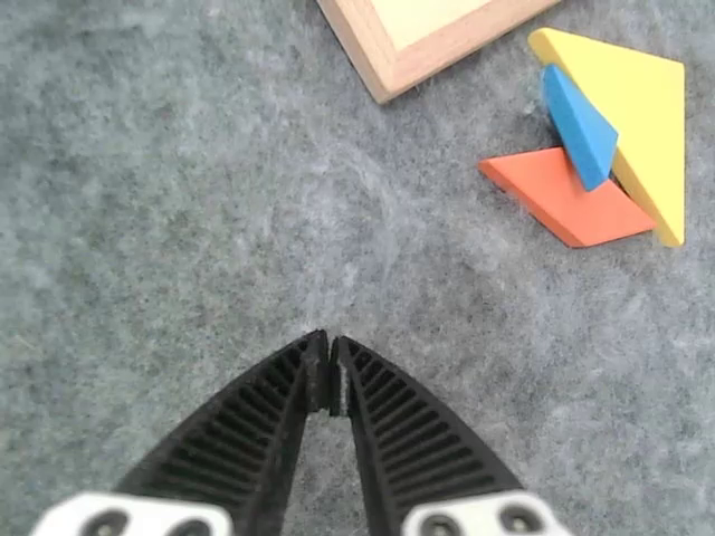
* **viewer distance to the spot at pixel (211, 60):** 13 cm
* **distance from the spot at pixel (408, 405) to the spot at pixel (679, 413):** 15 cm
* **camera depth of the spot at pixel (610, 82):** 18 cm
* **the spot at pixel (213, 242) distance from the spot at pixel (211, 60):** 5 cm
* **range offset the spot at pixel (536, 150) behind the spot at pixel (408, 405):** 7 cm
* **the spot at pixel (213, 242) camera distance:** 13 cm
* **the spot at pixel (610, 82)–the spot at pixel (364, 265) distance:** 11 cm
